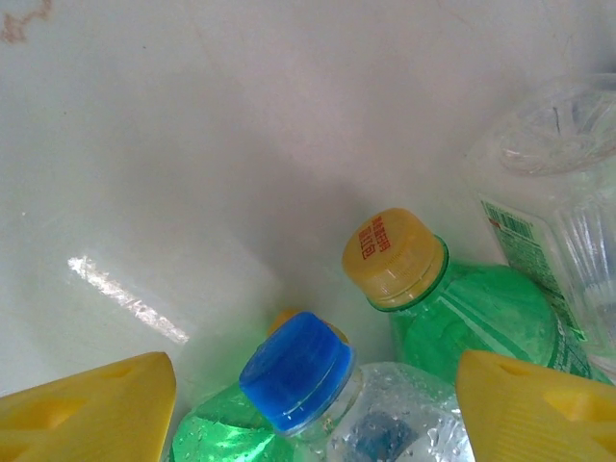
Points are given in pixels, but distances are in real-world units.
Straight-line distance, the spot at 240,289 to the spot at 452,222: 9.5 cm.
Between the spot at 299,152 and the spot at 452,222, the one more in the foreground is the spot at 299,152.
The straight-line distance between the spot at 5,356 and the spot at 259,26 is 14.3 cm.
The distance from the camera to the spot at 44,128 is 11.5 cm.
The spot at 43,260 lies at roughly 12.6 cm from the camera.
